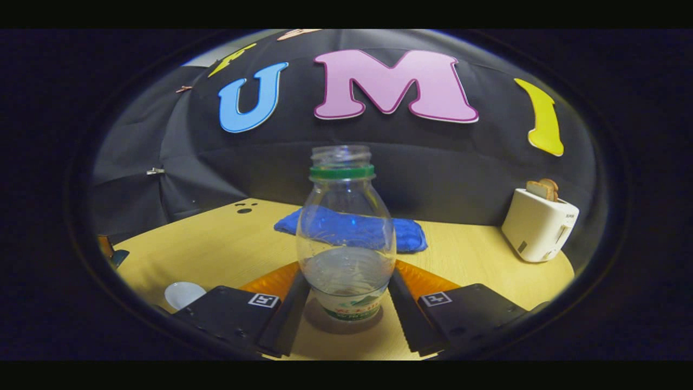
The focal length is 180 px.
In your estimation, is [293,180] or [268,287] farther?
[293,180]

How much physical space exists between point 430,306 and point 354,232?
63 millimetres

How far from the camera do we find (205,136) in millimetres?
496

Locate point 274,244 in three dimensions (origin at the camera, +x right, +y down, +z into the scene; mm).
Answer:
(-141, 74, 341)

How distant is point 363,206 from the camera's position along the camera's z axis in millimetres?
101

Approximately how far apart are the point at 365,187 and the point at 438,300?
0.083 metres

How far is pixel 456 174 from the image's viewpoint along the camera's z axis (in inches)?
14.63

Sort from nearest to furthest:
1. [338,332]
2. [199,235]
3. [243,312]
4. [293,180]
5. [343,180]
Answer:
[243,312] < [343,180] < [338,332] < [199,235] < [293,180]

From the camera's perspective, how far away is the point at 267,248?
32.4 cm

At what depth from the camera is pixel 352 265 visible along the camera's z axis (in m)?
0.100

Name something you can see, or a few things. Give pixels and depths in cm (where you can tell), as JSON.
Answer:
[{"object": "white toaster", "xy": [538, 225]}, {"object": "white teacup", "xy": [184, 294]}, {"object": "folded blue towel", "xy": [406, 233], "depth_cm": 32.5}, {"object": "water bottle", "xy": [346, 238]}]

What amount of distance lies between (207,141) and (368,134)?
0.638m

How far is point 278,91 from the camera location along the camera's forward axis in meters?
0.387

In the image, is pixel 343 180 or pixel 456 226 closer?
pixel 343 180

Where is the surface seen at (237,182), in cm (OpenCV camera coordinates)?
(-41.3, -13.1, 60.5)

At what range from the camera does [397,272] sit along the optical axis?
0.407ft

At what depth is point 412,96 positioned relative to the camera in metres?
0.313

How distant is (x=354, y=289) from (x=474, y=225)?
483 mm
